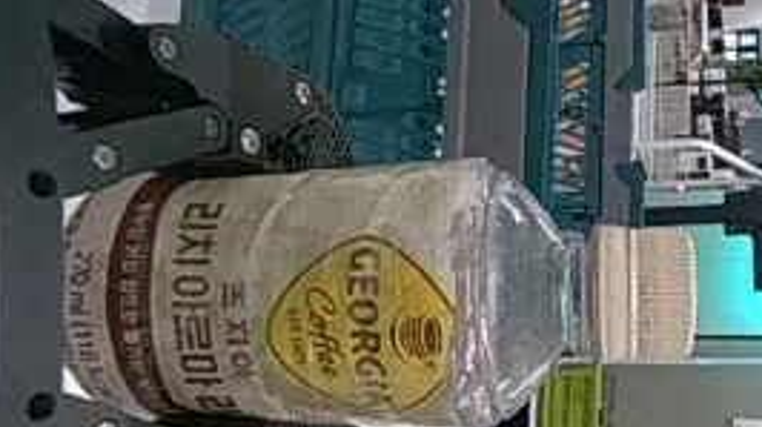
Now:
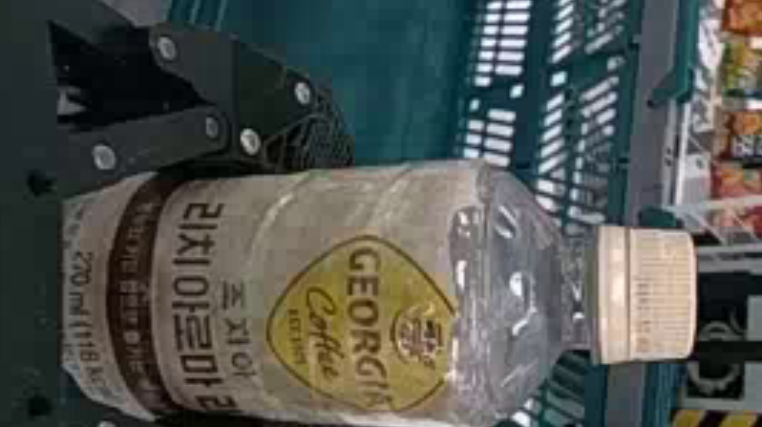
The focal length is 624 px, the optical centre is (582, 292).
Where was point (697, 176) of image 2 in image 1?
hidden
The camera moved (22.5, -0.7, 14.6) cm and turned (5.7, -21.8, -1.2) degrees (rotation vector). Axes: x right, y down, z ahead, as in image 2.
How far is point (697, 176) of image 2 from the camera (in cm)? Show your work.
Match in image 1: hidden, so can't triangulate
Depth by eye ≈ 154.8 cm
